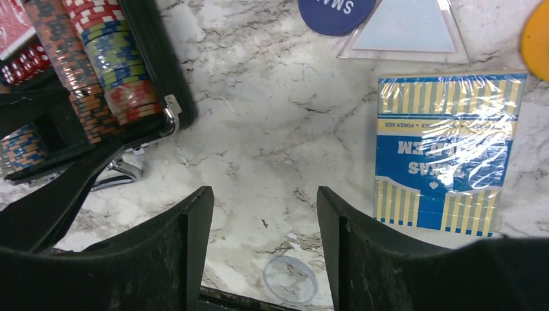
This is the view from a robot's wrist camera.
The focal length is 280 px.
* **fingertips to the orange round button @ (534,42) along approach axis (mm):** 48
* **fingertip-to-blue round button @ (332,16) distance (mm):** 108
* **lateral move to align with the orange round button @ (534,42) (mm):** right: 131
